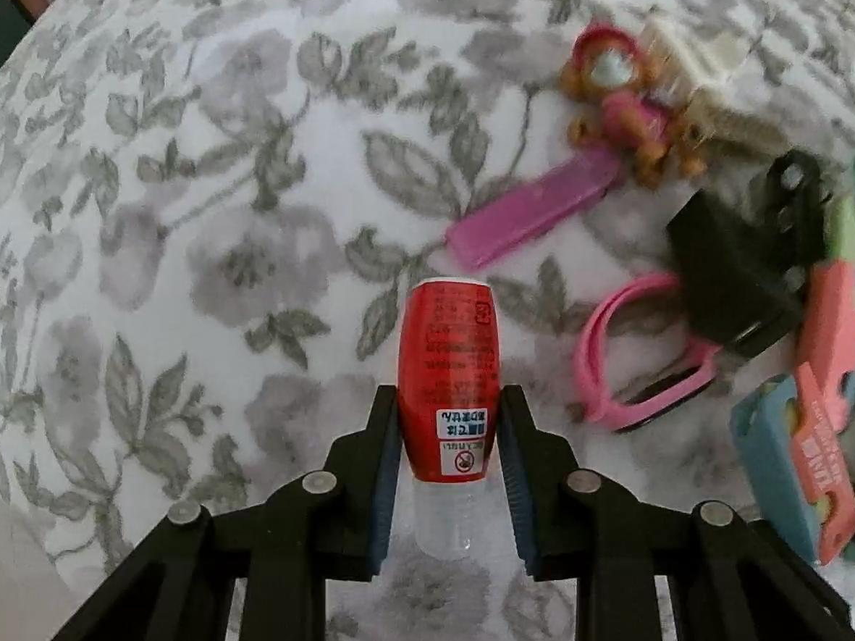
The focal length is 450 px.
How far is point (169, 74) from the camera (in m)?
0.226
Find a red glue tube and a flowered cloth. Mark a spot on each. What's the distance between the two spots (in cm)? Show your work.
Red glue tube: pixel (448, 345), depth ~ 11.0 cm
Flowered cloth: pixel (183, 221), depth ~ 19.0 cm
Difference across the image ~ 13.7 cm
Depth difference = 19.0 - 11.0 = 8.0 cm
Straight-line distance = sqrt(difference across the image**2 + depth difference**2) = sqrt(13.7**2 + 8.0**2) = 15.9 cm
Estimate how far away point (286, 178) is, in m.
0.192
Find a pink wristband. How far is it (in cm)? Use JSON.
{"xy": [601, 407], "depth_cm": 13.8}
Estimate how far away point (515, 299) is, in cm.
17.0
